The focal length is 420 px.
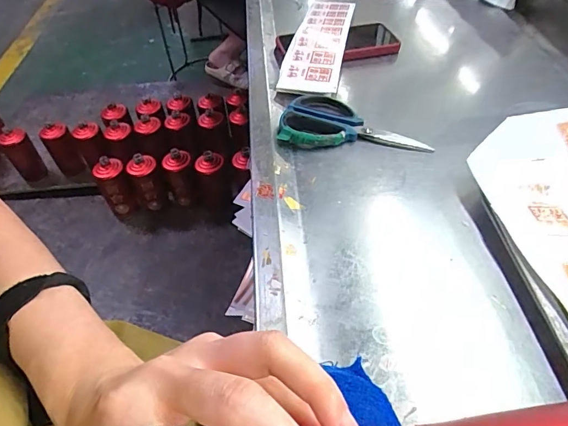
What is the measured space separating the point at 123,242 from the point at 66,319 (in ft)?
3.181

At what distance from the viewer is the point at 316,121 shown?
0.485m

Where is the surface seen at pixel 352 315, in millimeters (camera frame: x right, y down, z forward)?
(52, 78, 326)

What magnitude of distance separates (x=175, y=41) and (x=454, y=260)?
1963mm

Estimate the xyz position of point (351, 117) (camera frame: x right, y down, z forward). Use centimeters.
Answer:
(7.7, -10.8, 48.3)

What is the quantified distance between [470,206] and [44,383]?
0.368m

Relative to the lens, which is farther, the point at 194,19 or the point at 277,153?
the point at 194,19

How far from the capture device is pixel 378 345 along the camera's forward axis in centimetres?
31.0

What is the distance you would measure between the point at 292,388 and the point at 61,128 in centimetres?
134.0

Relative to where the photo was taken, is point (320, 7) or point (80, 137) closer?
point (320, 7)

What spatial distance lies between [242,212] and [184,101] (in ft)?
2.259

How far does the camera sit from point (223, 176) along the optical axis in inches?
47.44

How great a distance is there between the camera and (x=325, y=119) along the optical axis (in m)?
0.487

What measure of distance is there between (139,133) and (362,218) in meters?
1.031

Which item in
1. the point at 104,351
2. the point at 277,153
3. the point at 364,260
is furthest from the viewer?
the point at 277,153

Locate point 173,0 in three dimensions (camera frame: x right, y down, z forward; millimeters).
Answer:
(-393, -754, 1497)

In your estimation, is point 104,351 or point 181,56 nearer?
point 104,351

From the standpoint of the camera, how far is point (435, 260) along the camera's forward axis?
358mm

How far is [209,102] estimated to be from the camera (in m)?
1.314

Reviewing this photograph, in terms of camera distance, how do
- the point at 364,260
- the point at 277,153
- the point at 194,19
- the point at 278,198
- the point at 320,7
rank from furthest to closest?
the point at 194,19 > the point at 320,7 > the point at 277,153 > the point at 278,198 > the point at 364,260

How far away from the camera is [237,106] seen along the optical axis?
1.268 meters

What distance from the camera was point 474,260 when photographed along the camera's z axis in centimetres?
36.0

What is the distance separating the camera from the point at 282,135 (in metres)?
0.470
